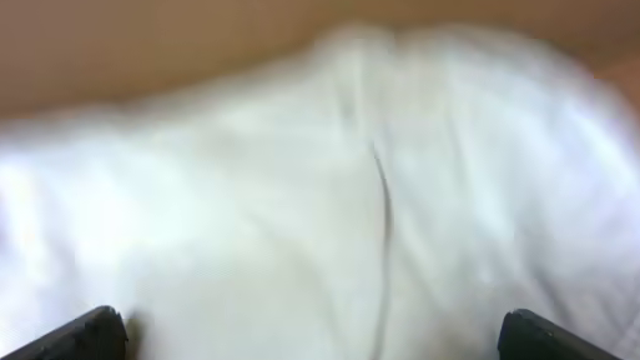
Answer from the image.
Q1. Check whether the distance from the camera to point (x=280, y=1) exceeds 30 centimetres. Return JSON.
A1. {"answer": false}

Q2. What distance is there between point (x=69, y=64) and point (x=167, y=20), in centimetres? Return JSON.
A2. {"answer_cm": 5}

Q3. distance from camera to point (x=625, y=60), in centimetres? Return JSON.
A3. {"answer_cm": 24}

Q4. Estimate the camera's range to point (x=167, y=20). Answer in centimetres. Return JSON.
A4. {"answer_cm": 18}

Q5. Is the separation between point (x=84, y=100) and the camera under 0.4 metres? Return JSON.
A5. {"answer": true}

